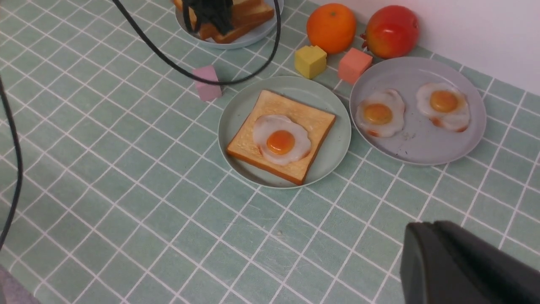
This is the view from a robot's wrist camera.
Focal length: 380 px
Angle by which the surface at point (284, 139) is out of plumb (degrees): 87
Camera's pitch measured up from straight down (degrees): 30
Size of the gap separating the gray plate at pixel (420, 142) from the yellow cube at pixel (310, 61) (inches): 2
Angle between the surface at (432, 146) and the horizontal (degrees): 0
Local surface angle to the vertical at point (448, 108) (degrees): 79
